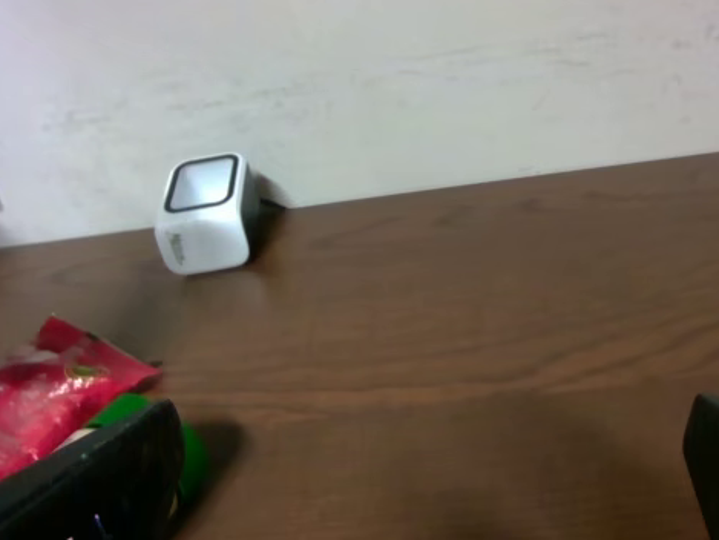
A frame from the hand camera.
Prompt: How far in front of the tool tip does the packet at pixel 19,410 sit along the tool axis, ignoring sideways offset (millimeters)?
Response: 168 mm from the fingertips.

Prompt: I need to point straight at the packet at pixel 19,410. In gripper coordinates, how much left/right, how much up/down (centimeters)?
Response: Aligning the claw with the packet at pixel 19,410 in the gripper's frame takes 25.7 cm to the left and 14.1 cm down.

